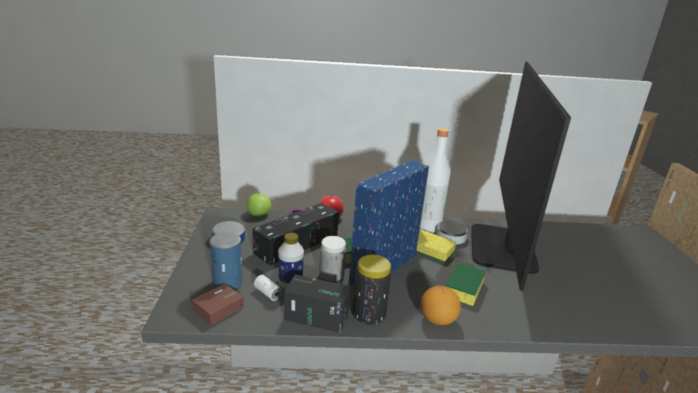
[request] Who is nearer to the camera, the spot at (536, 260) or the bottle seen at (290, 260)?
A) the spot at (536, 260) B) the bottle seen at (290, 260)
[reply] B) the bottle seen at (290, 260)
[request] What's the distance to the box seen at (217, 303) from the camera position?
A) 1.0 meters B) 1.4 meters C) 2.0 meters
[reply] A) 1.0 meters
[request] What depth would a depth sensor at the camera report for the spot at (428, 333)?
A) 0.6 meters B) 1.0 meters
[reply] B) 1.0 meters
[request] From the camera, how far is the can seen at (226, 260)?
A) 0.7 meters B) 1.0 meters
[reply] B) 1.0 meters
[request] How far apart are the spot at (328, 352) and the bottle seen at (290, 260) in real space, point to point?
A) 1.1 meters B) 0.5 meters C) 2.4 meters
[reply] A) 1.1 meters
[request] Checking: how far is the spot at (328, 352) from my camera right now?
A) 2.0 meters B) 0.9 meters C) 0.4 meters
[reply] A) 2.0 meters
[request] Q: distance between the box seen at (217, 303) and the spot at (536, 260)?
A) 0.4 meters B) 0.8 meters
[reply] B) 0.8 meters
